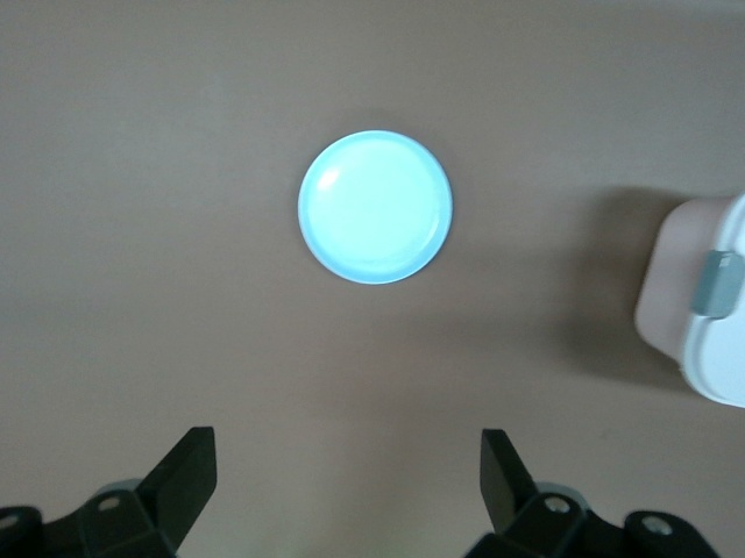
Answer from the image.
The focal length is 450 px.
I want to point straight at the box at pixel (710, 302). In my camera view, up or down?

up

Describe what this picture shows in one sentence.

A round, pale blue object lies on a plain greyish surface between two black gripper fingers at the bottom and a light-coloured container with a clip at the right edge.

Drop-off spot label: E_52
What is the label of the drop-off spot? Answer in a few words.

E_52

how much to nudge the hand left or right for the box at pixel (710, 302)

33.7 cm to the right

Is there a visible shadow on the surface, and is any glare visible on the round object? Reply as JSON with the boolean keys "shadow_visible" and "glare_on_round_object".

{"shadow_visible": true, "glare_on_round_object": true}

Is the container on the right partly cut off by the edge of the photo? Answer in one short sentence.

Yes, it runs past the right edge.

